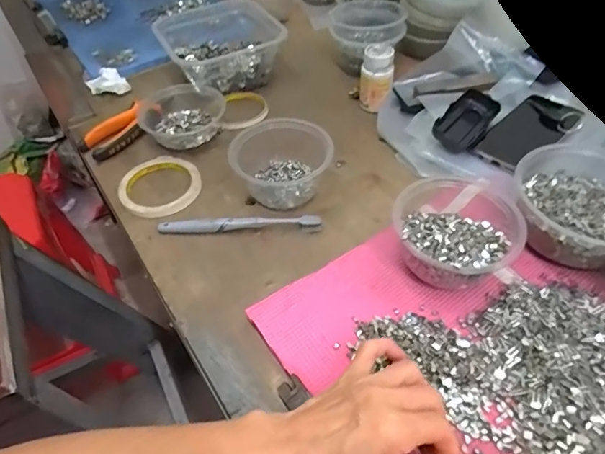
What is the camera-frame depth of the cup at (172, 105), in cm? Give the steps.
Edges: (137, 113), (224, 113)
Physical size across the line of sight ≈ 12.1 cm
Size in the image = 224 - 137 = 87 px
Focal length ≈ 450 px
Depth = focal length · physical size / size in the image = 450 · 12.1 / 87 = 62.6 cm
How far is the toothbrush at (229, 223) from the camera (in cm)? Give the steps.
Edges: (157, 228), (322, 220)
Physical size across the line of sight ≈ 18.4 cm
Size in the image = √((322 - 157)² + (228 - 220)²) = 165 px
Depth = focal length · physical size / size in the image = 450 · 18.4 / 165 = 50.2 cm
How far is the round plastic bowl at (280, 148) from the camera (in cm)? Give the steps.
Edges: (227, 155), (333, 155)
Physical size across the line of sight ≈ 12.6 cm
Size in the image = 333 - 227 = 106 px
Depth = focal length · physical size / size in the image = 450 · 12.6 / 106 = 53.5 cm
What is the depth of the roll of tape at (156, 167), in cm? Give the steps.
Edges: (118, 186), (201, 186)
Physical size across the line of sight ≈ 10.3 cm
Size in the image = 201 - 118 = 83 px
Depth = focal length · physical size / size in the image = 450 · 10.3 / 83 = 55.8 cm
